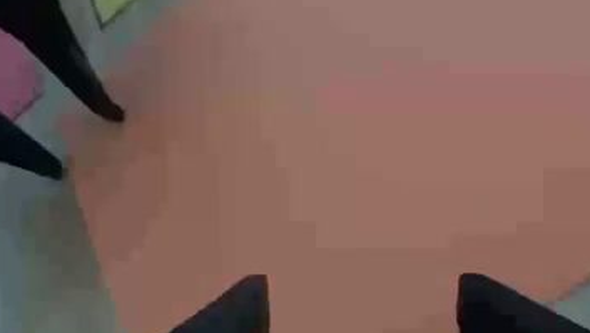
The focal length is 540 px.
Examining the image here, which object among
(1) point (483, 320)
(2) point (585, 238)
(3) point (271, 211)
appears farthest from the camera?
(3) point (271, 211)

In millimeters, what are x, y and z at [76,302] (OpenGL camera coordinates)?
(-97, -60, -240)

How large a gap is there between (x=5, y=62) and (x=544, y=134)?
321 mm

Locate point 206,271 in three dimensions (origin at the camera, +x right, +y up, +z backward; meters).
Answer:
(-0.035, -0.042, -0.214)

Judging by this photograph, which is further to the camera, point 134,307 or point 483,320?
point 134,307

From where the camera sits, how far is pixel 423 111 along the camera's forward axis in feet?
0.65

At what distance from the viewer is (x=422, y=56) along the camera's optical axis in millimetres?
209

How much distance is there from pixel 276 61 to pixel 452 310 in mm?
132

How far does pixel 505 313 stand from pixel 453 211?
3.82 inches

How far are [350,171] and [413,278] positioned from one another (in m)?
0.05

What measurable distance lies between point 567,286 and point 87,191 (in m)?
0.21

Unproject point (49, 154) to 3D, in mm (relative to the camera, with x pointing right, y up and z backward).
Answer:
(-120, 5, -269)

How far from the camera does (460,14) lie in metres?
0.21

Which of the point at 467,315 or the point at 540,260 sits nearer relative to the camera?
the point at 467,315

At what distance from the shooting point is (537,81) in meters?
0.18

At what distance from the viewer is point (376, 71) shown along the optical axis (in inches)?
8.51

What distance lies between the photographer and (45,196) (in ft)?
0.92

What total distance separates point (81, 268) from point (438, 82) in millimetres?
174

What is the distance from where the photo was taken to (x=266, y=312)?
10.0cm

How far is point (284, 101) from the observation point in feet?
0.76

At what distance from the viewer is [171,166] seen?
0.25 m

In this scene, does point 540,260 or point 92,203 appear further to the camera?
point 92,203

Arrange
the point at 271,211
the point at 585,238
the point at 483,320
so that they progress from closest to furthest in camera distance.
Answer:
the point at 483,320 < the point at 585,238 < the point at 271,211
